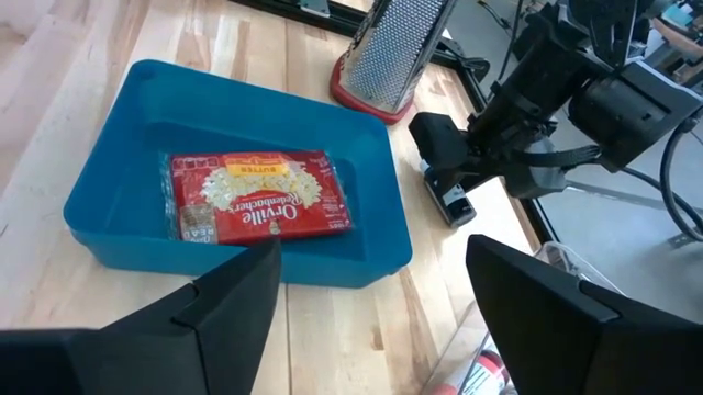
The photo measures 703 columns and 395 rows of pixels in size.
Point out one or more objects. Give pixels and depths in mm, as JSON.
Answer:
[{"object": "red popcorn packet", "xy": [264, 198], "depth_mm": 340}]

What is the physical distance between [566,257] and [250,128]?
34.0 cm

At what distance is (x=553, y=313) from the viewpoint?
0.229 ft

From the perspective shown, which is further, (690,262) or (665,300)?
(690,262)

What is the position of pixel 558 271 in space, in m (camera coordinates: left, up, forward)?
(-0.047, -0.017, 0.080)

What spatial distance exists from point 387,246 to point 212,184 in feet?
0.565

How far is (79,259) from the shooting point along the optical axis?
267 mm

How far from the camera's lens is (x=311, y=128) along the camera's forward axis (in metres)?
0.402

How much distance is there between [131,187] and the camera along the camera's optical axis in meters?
0.317

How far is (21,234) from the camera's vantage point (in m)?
0.262

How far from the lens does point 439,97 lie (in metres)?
0.627

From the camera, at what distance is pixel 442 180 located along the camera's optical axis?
16.96 inches

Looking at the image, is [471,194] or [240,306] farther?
[471,194]

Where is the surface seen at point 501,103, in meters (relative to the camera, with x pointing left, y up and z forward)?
(-0.148, 0.089, 0.349)

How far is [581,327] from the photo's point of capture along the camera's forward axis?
0.062m

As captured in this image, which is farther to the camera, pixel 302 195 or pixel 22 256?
pixel 302 195

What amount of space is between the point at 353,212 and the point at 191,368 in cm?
34.1

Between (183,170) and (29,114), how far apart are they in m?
0.145
